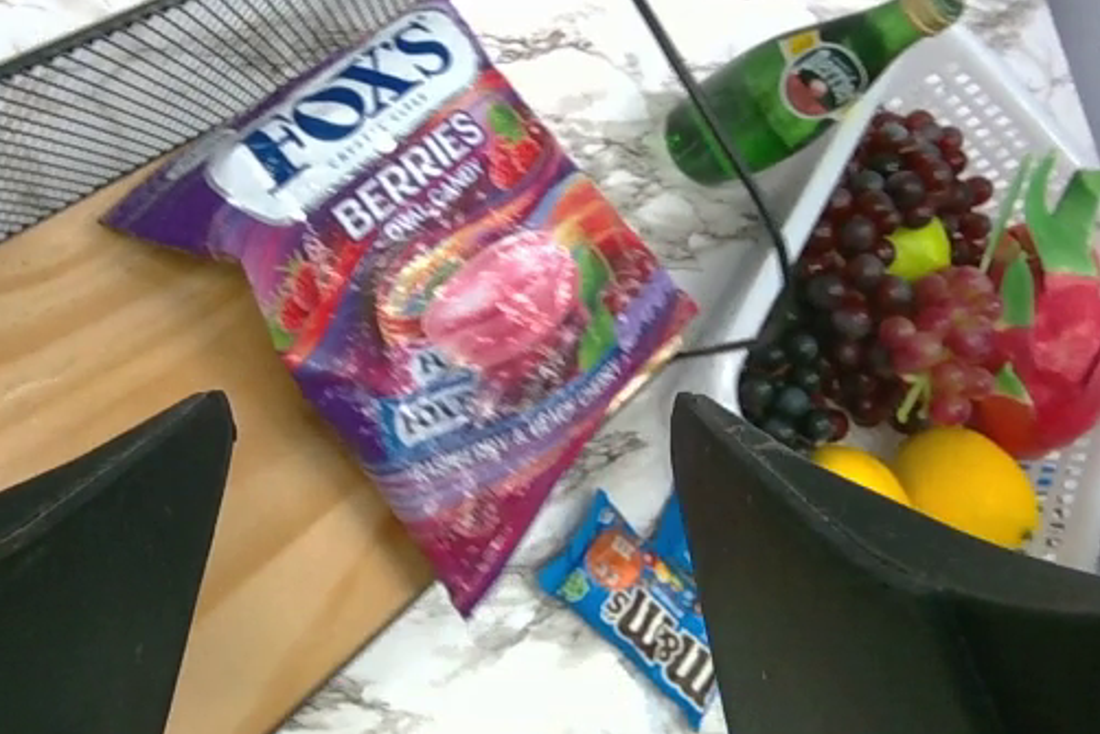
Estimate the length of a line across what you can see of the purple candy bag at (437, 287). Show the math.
Real size ≈ 14.0 cm
Endpoints: (267, 101), (581, 446)
Apparent size = √((581 - 267)² + (446 - 101)²) = 466 px
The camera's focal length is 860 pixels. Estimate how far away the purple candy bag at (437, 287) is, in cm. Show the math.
Distance = focal length × real size / apparent size = 860 × 14.0 / 466 = 25.8 cm
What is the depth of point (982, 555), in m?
0.079
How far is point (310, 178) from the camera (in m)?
0.237
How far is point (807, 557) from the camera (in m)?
0.090
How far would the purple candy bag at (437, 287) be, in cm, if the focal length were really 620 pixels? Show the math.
Distance = focal length × real size / apparent size = 620 × 14.0 / 466 = 18.6 cm
